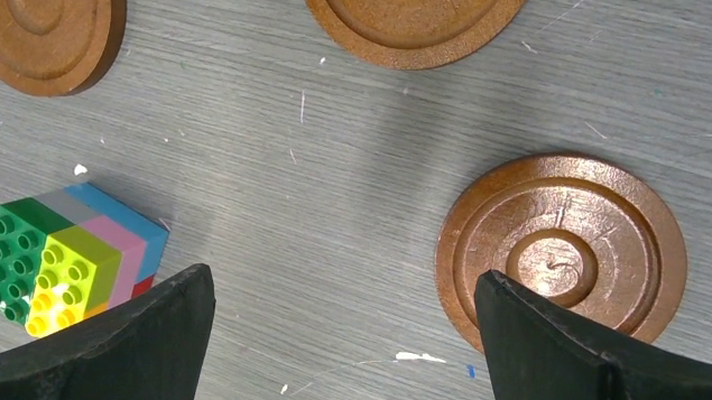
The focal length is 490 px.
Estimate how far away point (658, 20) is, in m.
0.20
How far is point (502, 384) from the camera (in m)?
0.12
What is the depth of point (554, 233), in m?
0.23
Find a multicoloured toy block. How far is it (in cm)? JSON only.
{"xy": [76, 250], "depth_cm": 24.2}
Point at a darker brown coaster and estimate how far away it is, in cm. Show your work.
Pixel: (558, 220)
Edges: (436, 258), (683, 243)
Size in the image = √((683 - 436)² + (258 - 243)²) = 247 px
Real size ≈ 10.8 cm
Depth = focal length · real size / size in the image = 490 · 10.8 / 247 = 21.4 cm
